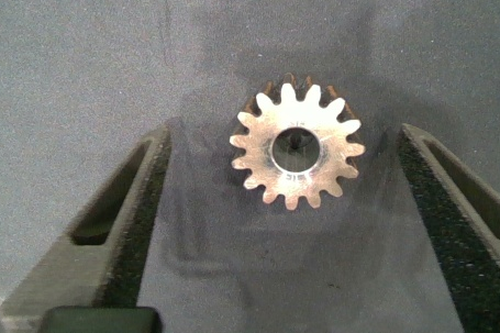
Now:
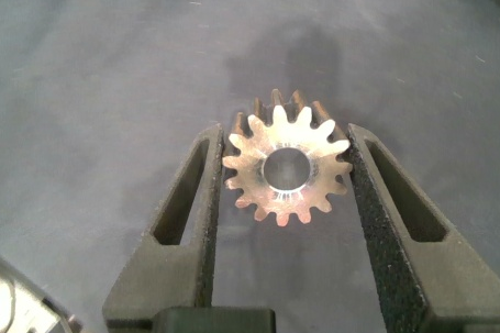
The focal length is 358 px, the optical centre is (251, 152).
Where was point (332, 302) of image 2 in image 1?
[357, 247]
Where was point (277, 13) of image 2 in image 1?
out of view
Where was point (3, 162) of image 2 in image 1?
out of view
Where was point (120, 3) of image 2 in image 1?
out of view
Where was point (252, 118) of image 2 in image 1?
moved
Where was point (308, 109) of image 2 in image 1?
moved
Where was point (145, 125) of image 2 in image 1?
out of view
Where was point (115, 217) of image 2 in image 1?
[21, 141]
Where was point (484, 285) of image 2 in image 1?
on the gripper
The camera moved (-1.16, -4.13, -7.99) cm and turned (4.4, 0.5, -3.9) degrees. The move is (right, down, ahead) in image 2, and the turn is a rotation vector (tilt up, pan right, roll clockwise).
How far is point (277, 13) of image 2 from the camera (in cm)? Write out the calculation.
In image 1: out of view, so can't triangulate
Depth ≈ 18.5 cm
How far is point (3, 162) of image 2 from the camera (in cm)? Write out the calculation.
In image 1: out of view, so can't triangulate
Depth ≈ 22.8 cm
